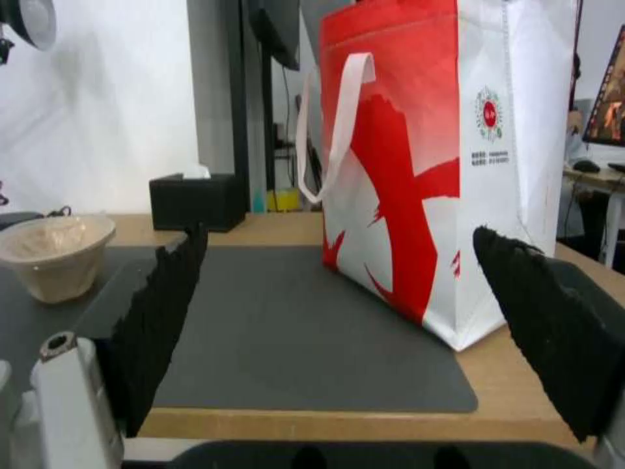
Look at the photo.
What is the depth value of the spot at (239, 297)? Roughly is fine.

around 19 inches

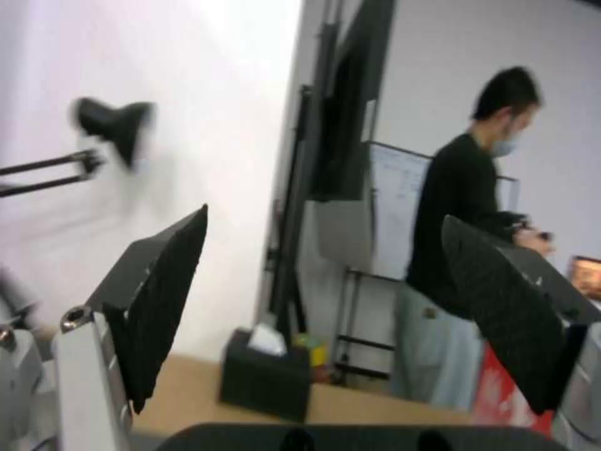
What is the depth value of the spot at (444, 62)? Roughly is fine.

around 121 inches

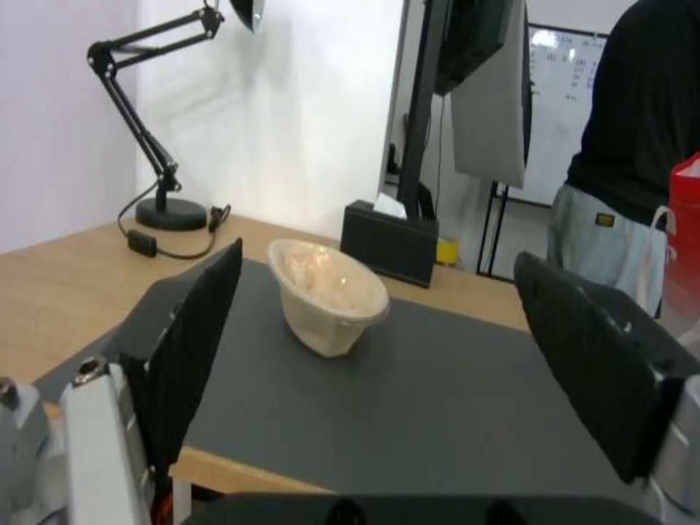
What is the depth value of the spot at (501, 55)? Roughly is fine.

around 67 inches

